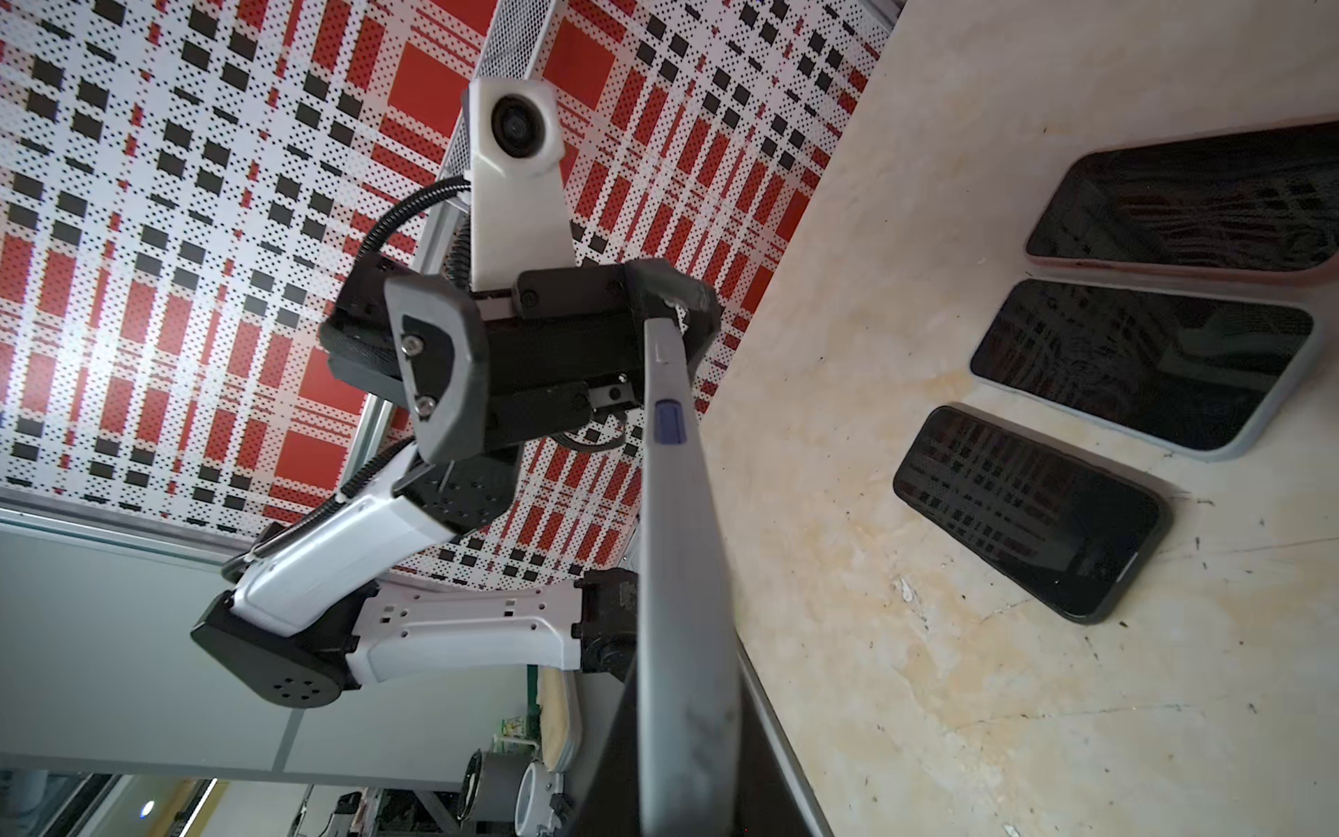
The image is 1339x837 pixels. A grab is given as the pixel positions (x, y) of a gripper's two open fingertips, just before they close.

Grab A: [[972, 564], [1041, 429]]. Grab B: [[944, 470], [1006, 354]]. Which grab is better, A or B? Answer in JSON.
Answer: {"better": "A", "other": "finger_hits_object"}

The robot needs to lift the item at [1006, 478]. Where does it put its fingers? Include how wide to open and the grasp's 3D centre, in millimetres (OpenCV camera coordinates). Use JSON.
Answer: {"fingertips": [[966, 560], [1045, 430]], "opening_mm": 90, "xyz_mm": [207, 53, 298]}

